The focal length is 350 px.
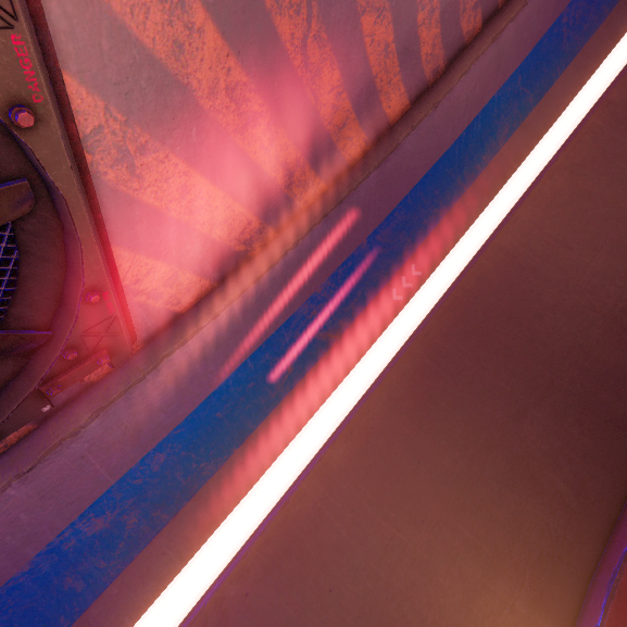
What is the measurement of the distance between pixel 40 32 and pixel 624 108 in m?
16.6

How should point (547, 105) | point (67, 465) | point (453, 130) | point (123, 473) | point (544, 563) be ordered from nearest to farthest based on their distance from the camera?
point (67, 465), point (123, 473), point (544, 563), point (453, 130), point (547, 105)

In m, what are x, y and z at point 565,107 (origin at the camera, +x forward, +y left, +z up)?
(12.08, -8.72, 7.17)

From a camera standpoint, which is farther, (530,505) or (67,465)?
(530,505)

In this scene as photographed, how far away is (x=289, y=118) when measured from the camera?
21.4 feet

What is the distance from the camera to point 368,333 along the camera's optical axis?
10.0 metres

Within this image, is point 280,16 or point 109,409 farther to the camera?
point 109,409

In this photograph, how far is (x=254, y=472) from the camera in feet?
27.2

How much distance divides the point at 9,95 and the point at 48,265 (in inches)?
80.4

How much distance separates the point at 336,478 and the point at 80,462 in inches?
218

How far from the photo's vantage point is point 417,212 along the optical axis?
10.8 meters

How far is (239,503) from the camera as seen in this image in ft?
27.8

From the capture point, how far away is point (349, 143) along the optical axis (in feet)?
27.7

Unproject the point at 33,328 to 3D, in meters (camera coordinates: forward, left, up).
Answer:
(4.27, 3.49, -0.18)

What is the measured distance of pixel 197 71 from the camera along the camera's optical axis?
4603 mm

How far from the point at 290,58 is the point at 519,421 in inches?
395

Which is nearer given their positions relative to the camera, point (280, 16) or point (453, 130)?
point (280, 16)

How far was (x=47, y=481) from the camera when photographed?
18.7 feet

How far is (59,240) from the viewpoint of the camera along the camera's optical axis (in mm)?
3740

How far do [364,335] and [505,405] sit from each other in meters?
4.27

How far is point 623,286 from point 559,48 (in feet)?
27.2

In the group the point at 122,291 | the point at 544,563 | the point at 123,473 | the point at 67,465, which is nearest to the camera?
the point at 122,291

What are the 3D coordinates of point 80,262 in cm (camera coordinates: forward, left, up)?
(370, 252, 56)
